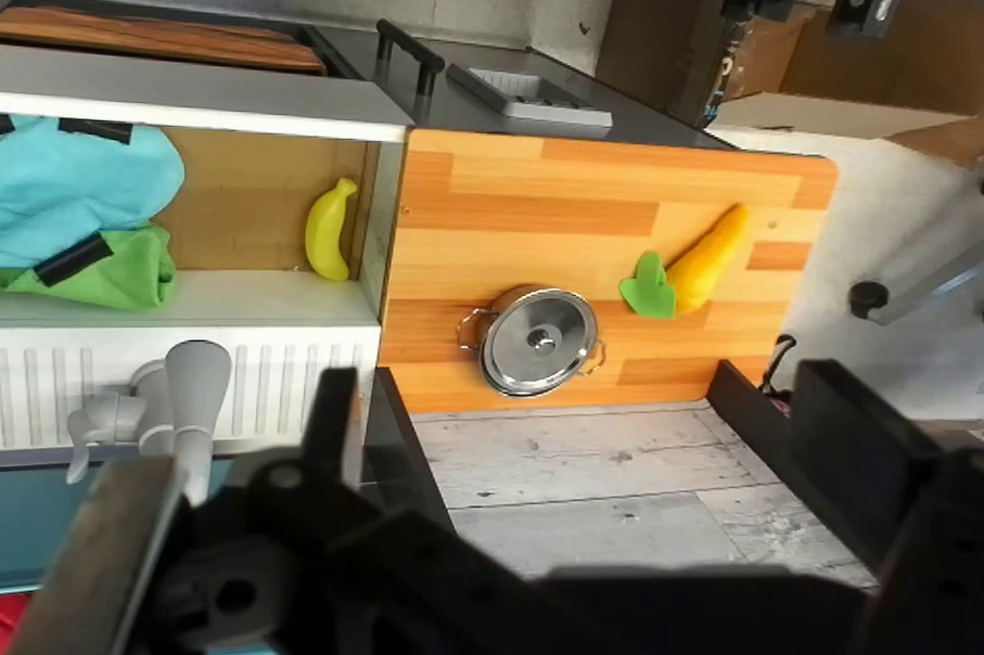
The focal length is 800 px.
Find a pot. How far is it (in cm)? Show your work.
Position in the image: (533, 344)
Endpoints: (479, 364), (593, 313)
Size in the image = √((593 − 479)² + (364 − 313)²) = 125 px
Actual size ≈ 10.6 cm
Depth = focal length × actual size / size in the image = 800 × 10.6 / 125 = 67.8 cm
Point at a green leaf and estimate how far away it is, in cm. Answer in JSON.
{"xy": [648, 295], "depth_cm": 71.8}
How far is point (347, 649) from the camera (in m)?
0.096
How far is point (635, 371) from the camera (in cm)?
76.6
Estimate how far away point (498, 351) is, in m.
0.664
